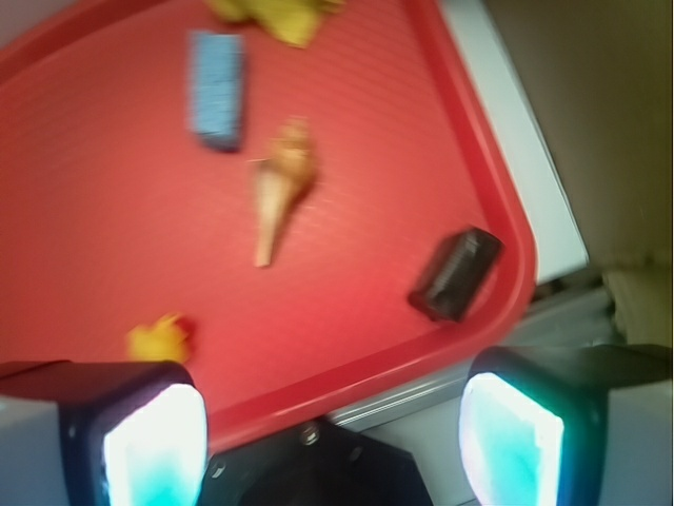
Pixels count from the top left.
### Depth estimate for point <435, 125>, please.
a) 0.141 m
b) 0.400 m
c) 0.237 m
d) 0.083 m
c

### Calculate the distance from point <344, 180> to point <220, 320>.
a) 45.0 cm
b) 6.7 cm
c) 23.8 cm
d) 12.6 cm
d

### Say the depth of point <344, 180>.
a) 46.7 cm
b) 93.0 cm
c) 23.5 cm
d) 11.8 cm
c

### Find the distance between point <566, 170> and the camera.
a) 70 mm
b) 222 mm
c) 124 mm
b

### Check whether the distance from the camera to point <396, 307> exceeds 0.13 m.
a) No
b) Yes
b

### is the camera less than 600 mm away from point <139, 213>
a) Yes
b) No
a

